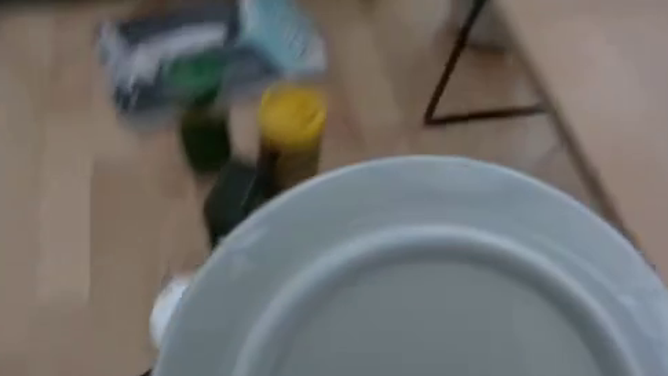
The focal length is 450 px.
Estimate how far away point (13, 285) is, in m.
0.36
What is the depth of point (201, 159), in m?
0.38
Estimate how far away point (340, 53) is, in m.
0.49
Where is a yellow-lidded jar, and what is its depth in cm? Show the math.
Location: (294, 103)
Edge pixels: (261, 139), (321, 139)
Apparent size = 321 - 261 = 60 px
Physical size ~ 4.2 cm
Distance = focal length * physical size / apparent size = 450 * 4.2 / 60 = 31.5 cm
